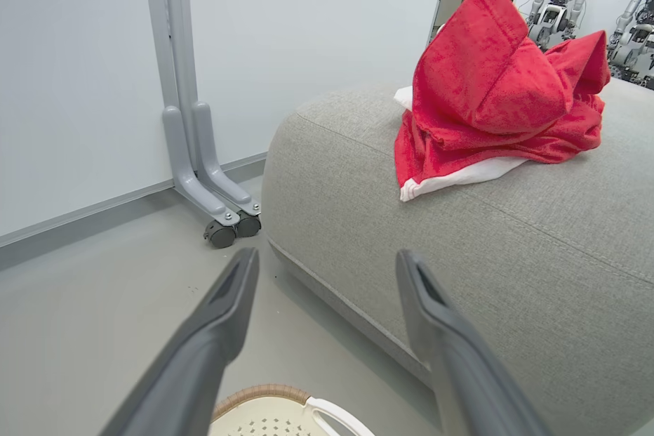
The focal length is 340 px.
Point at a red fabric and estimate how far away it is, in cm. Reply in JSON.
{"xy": [508, 102], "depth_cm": 29.8}
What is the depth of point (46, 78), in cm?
51.6
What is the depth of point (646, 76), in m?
2.771
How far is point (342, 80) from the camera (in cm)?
101.9
